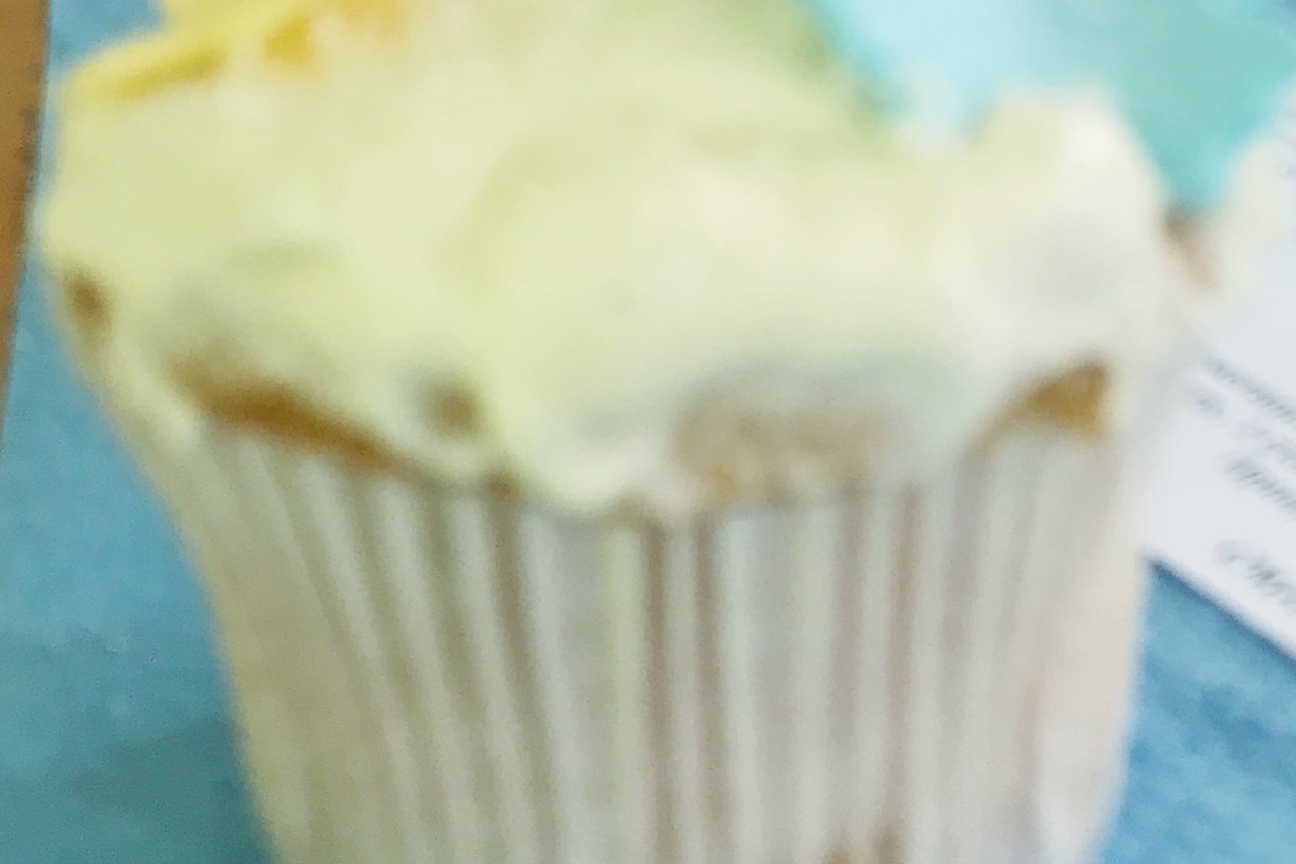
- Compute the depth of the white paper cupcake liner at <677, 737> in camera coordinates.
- 18.8 cm.
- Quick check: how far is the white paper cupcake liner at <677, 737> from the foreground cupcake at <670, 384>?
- 2.7 cm.
